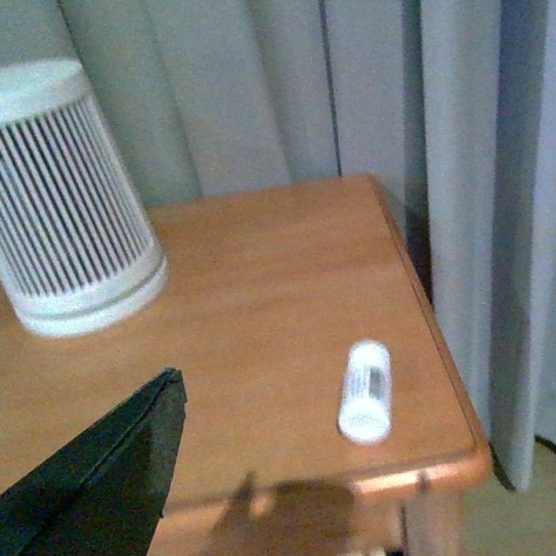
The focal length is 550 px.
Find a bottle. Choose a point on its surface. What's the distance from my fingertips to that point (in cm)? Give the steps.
Where the fingertips would meet: at (402, 389), depth ≈ 10.0 cm
Bottle: at (365, 390), depth ≈ 32.3 cm
Ahead = object depth - fingertip depth = 32.3 - 10.0 = 22.3 cm
Right of the fingertips ≈ -0.4 cm
Down from the fingertips ≈ 5.0 cm
Straight-line distance = √(ahead² + right² + down²) = √(22.3² + (-0.4)² + 5.0²) = 22.9 cm
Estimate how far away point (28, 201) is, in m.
0.401
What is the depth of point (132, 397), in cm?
9.2
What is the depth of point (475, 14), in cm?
49.7
